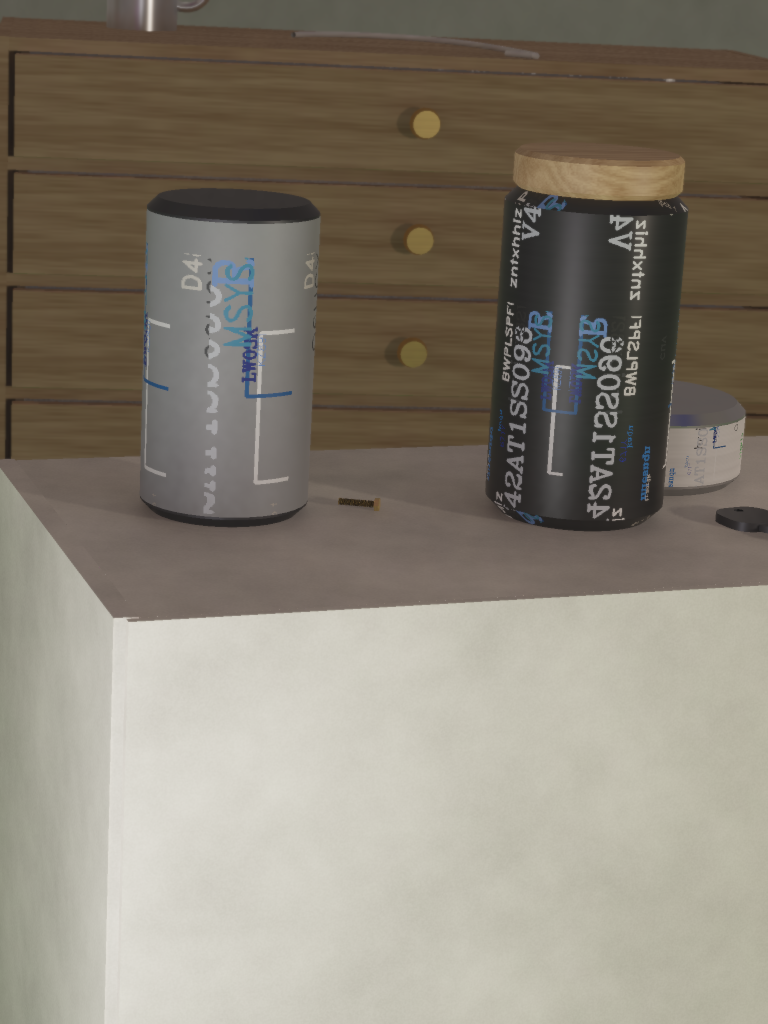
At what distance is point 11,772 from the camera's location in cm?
93.4

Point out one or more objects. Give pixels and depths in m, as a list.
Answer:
- jar (586, 335): 0.857 m

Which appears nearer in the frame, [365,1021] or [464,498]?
[365,1021]

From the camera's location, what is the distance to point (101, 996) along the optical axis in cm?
78.6

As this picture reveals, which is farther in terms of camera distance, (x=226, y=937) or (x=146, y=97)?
(x=146, y=97)

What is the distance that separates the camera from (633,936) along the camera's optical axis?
84.5 cm

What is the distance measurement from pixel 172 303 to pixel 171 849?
0.676 ft

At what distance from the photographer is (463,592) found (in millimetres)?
796

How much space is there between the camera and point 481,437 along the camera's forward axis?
2091 millimetres

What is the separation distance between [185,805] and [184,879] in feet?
0.090

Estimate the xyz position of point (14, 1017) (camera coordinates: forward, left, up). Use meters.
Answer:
(0.950, 0.156, -0.213)

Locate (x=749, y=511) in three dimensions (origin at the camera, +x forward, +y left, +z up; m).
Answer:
(0.912, -0.148, 0.000)

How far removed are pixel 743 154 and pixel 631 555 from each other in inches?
50.05

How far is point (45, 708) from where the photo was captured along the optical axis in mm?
860

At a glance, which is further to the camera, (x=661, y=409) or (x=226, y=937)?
(x=661, y=409)

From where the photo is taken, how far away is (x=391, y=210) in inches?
79.66

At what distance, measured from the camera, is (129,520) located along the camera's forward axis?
2.836 ft

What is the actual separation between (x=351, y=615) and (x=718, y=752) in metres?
0.160
